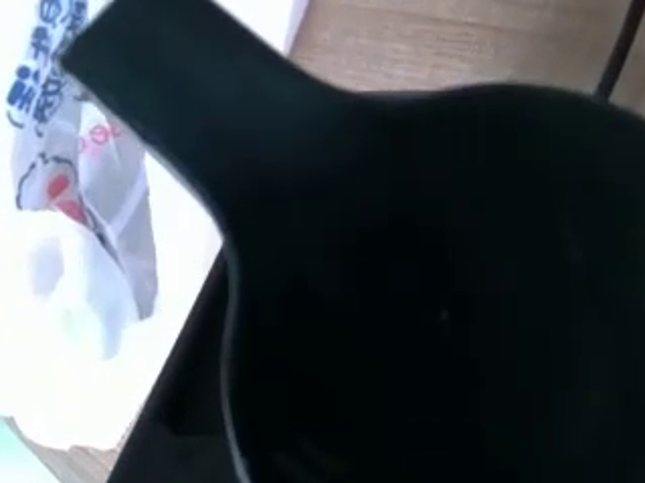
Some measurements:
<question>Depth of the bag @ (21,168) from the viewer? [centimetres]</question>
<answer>42.7 centimetres or so.</answer>
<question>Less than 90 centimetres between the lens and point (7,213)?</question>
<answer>Yes.</answer>
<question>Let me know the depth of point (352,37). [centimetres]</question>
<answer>29.6 centimetres, roughly.</answer>
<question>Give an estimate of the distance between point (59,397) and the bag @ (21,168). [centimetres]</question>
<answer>Straight line: 17.5 centimetres.</answer>
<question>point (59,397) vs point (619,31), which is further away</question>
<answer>Point (59,397) is deeper.</answer>
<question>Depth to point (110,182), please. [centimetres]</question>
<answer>I'd say 36.4 centimetres.</answer>
